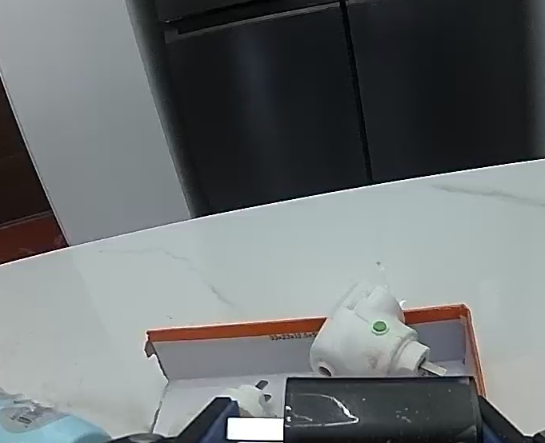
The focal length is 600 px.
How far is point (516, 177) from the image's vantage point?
59.0cm

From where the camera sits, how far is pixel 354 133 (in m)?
1.412

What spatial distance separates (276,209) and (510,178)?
0.250m

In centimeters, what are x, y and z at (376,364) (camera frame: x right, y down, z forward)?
(5.7, 7.9, 32.4)

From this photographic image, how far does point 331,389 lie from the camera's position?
0.120 metres

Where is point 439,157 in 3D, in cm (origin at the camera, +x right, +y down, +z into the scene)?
(41.2, -16.4, 144.6)

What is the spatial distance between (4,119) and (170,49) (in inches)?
51.11

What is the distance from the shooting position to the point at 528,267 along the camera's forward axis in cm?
46.7

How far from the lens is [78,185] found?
1.435 meters

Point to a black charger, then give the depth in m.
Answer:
[381,439], 0.111 m

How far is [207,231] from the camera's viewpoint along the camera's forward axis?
63.3cm

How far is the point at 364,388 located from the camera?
12.0cm

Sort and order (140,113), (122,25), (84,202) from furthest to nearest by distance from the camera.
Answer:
(84,202) > (140,113) > (122,25)

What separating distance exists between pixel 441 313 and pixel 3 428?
0.283m

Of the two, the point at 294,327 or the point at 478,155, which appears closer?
the point at 294,327

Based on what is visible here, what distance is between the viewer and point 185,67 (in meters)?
1.329

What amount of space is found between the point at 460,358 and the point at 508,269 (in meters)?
0.121

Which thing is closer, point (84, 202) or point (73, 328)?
point (73, 328)
